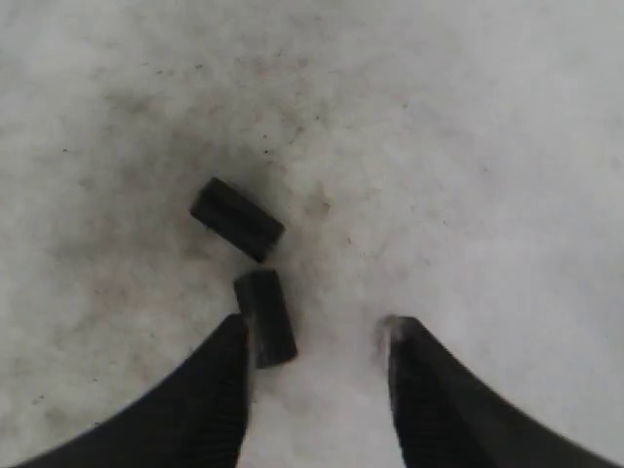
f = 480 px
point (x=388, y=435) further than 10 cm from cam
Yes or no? yes
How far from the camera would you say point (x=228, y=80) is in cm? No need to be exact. roughly 20 cm
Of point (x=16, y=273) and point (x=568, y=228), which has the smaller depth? point (x=16, y=273)
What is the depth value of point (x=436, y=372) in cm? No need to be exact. roughly 9 cm
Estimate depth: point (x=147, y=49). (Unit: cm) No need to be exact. roughly 20 cm
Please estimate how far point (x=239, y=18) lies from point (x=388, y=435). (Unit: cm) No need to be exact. roughly 18 cm
